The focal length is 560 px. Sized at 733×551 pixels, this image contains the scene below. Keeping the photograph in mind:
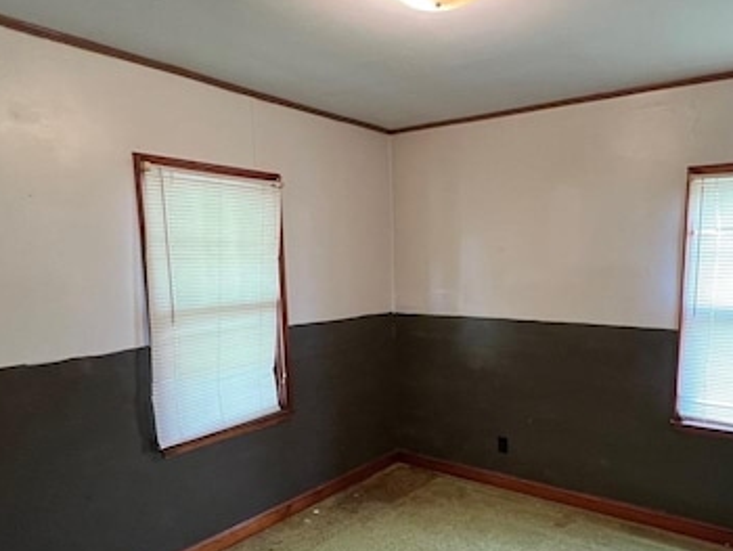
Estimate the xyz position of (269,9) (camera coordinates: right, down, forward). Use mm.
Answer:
(-327, -956, 2296)

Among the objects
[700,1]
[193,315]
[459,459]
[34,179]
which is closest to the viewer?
[700,1]

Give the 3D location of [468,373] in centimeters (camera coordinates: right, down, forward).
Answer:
(74, 71, 386)

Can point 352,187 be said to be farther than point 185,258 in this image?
Yes

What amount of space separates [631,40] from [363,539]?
113 inches

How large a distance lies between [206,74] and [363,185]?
128 cm

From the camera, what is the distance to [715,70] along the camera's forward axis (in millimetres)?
2721

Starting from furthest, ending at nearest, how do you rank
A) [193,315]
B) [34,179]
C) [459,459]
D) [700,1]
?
1. [459,459]
2. [193,315]
3. [34,179]
4. [700,1]

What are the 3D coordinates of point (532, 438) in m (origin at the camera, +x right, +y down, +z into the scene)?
(1.12, 1.10, 3.50)

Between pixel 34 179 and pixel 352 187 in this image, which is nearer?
pixel 34 179

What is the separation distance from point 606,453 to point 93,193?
9.91 ft

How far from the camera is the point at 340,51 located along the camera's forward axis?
8.84 feet

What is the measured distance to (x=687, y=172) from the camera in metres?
2.85

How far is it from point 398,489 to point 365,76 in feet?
8.55

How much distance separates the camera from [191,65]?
299cm

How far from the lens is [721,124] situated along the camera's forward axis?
9.06ft

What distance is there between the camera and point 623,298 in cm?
310

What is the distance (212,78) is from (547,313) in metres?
2.28

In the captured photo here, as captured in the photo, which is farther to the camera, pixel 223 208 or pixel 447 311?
pixel 447 311

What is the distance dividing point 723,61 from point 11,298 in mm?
3297

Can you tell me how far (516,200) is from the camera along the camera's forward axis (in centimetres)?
359

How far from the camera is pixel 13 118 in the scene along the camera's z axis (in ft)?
8.24

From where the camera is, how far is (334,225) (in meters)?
3.82
